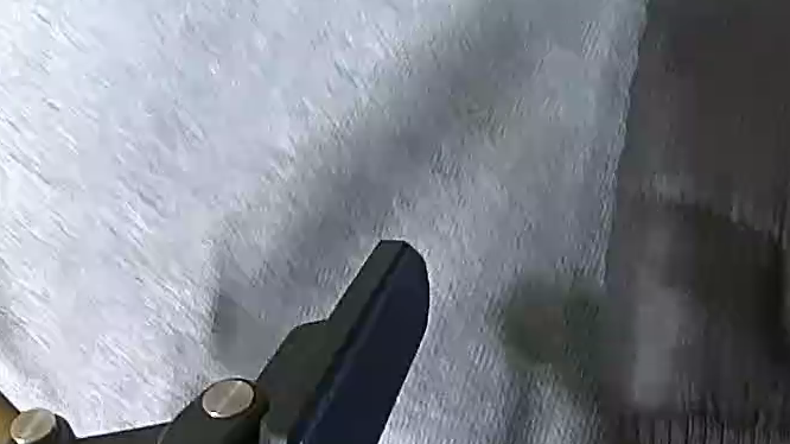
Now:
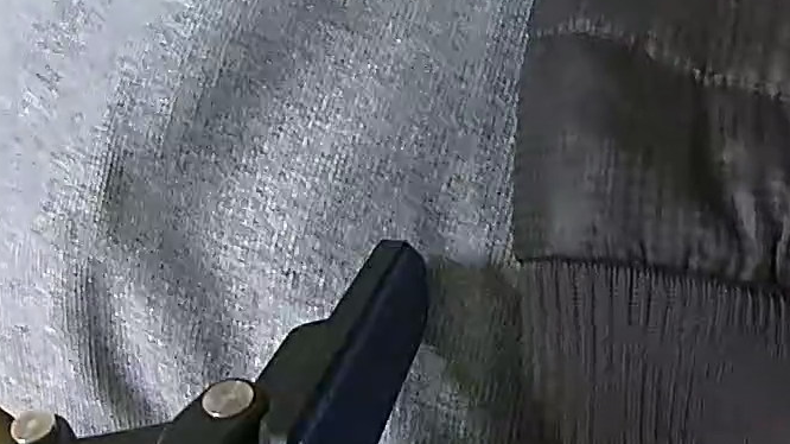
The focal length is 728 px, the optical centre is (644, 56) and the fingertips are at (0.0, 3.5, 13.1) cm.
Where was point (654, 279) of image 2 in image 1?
[726, 430]
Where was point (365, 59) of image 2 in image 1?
[461, 205]
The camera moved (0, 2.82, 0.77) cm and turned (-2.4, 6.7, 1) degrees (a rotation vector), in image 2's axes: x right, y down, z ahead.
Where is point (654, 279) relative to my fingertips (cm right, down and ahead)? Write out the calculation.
Same point in image 1: (726, 430)
Lens distortion: too large to triangulate
Depth ≈ 12.7 cm
Right of the camera = (x − centre x) × depth ÷ focal length = (654 − 644) × 12.7 ÷ 728 = 0.2 cm
Down from the camera = (y − centre y) × depth ÷ focal length = (279 − 56) × 12.7 ÷ 728 = 3.9 cm
From the fingertips = (right, down, depth) − fingertips = (0.2, 3.9, 12.7) − (0.0, 3.5, 13.1) = (0.2, 0.4, -0.4) cm
If I closed now, would that point be between the fingertips? yes
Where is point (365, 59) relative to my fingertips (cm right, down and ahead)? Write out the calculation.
Same point in image 1: (461, 205)
Lens distortion: small
Corrected for the turn = (461, 205) rotated by (2.4, -6.7, -1) degrees = (372, 182)
Parallax in y = 182 − 59 = 123 px
Pixels from centre = 182 − 56 = 126 px
Depth = (focal length × move down − pixels from centre × move ahead) ÷ parallax = (728 × 2.82 − 126 × 0.77) ÷ 123 = (2052.96 − 97.02) ÷ 123 = 1955.94 ÷ 123 = 15.9 cm
Right of the camera ≈ -6.4 cm
Down from the camera ≈ 0.1 cm
From the fingertips = (right, down, depth) − fingertips = (-6.4, 0.1, 15.9) − (0.0, 3.5, 13.1) = (-6.4, -3.4, 2.8) cm
If I closed now, would that point be between the fingertips? no
